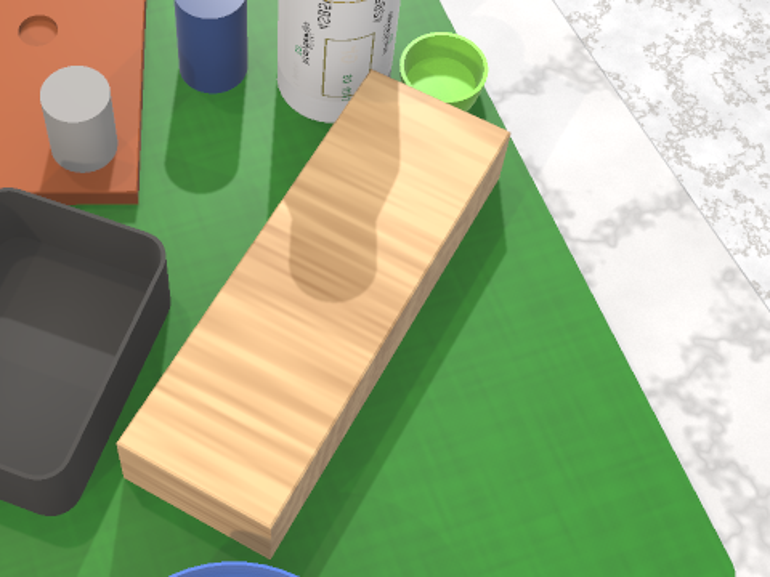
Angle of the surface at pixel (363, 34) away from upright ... 0°
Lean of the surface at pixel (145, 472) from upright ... 0°
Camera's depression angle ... 61°
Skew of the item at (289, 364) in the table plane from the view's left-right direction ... 62°
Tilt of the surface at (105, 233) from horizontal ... 90°
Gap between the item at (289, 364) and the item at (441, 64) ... 1.0 centimetres
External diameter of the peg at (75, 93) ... 2.7 centimetres
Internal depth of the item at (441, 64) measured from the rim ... 1.2 centimetres
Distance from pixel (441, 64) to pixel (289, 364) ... 17.4 centimetres
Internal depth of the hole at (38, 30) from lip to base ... 0.3 centimetres
